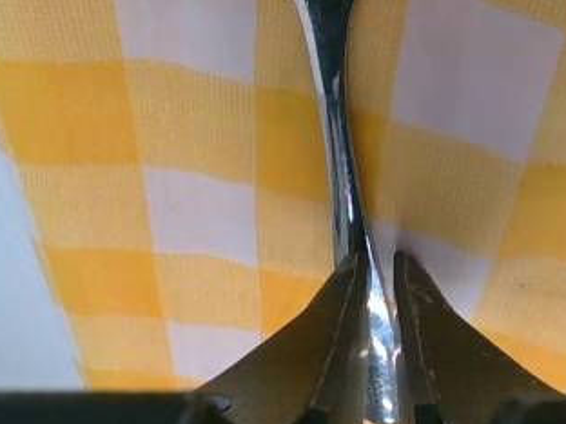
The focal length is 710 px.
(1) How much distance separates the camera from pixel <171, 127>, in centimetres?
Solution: I'd estimate 14.5 centimetres.
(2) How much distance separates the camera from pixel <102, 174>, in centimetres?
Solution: I'd estimate 15.7 centimetres.
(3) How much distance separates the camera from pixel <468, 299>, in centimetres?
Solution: I'd estimate 15.1 centimetres.
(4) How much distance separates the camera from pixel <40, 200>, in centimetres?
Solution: I'd estimate 16.4 centimetres.
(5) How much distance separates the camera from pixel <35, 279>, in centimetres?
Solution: I'd estimate 21.6 centimetres.
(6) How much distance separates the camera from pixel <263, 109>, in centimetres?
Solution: I'd estimate 13.5 centimetres.
